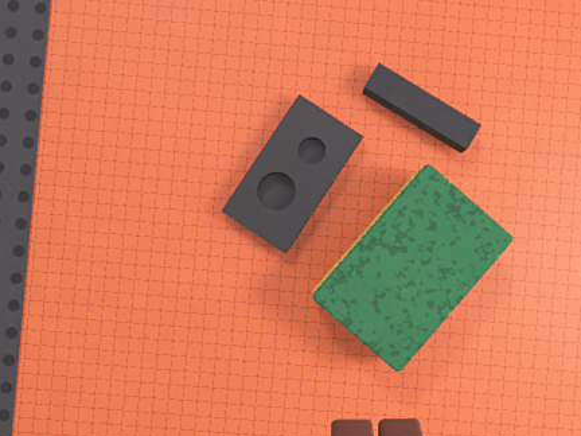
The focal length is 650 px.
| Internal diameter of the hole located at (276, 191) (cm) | 2.1 |
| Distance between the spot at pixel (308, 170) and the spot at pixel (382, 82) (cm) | 6.1 |
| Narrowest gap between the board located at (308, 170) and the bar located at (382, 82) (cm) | 2.2 |
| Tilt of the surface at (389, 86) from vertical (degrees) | 90 |
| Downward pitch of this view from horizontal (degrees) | 86 |
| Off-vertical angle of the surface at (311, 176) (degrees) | 90 |
